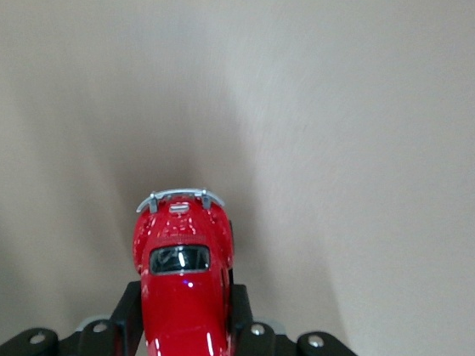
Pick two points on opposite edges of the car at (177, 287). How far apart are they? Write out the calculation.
True size ≈ 3.7 cm
Endpoints: (141, 287), (229, 287)
Size in pixels = 229 - 141 = 88 px
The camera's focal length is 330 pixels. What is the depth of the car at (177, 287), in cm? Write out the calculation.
Depth = focal length × true size / size in pixels = 330 × 3.7 / 88 = 13.9 cm
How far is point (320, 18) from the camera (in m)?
0.196
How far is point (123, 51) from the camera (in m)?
0.201
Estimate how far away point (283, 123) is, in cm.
20.6
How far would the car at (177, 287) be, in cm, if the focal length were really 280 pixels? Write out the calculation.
Depth = focal length × true size / size in pixels = 280 × 3.7 / 88 = 11.8 cm
